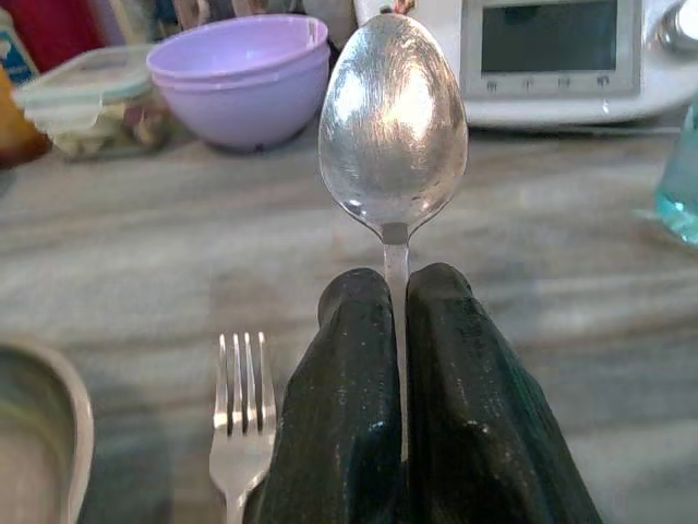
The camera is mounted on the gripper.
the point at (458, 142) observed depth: 4.8 inches
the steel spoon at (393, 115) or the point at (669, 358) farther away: the point at (669, 358)
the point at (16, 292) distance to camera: 9.3 inches
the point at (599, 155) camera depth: 11.7 inches
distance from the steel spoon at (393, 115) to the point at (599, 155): 9.3 inches
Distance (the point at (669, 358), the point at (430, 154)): 5.2 inches
